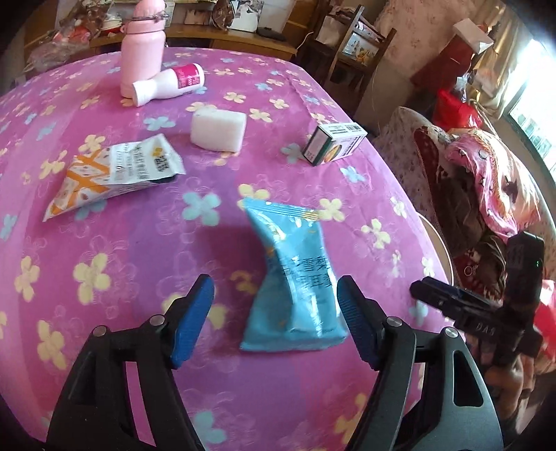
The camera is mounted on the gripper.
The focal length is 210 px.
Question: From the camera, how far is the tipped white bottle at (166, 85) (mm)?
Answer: 225

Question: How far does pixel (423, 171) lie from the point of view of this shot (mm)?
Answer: 707

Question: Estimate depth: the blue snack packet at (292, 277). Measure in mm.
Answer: 145

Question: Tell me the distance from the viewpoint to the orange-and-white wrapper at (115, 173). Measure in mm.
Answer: 145

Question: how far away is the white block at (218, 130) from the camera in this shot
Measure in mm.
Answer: 204

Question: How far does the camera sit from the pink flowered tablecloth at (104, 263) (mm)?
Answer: 126

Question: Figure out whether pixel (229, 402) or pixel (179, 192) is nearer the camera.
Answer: pixel (229, 402)

